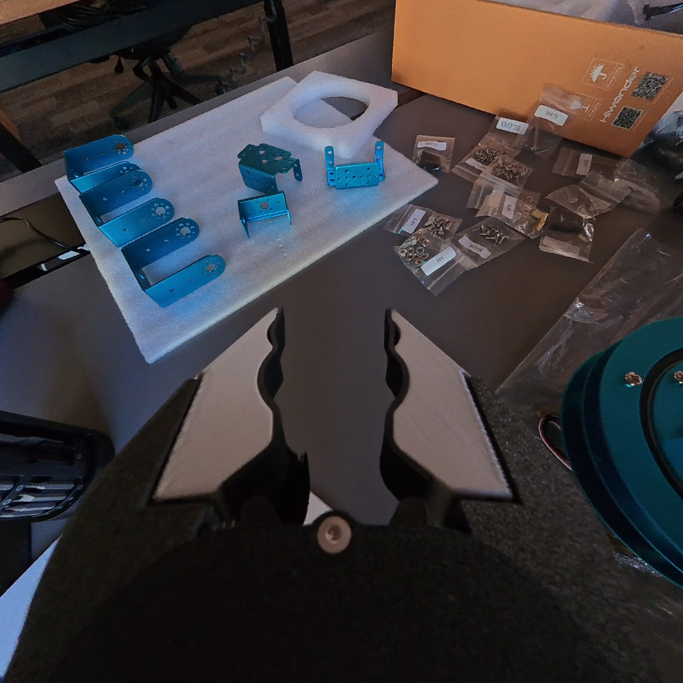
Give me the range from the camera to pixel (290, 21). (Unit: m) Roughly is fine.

Around 2.16 m.

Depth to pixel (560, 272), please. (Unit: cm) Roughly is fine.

It's about 25 cm away.

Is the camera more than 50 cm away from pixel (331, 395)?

No.

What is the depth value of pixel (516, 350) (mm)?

Roughly 223 mm.

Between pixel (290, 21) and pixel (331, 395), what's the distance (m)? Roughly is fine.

approx 3.08 m

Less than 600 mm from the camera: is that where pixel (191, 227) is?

Yes.

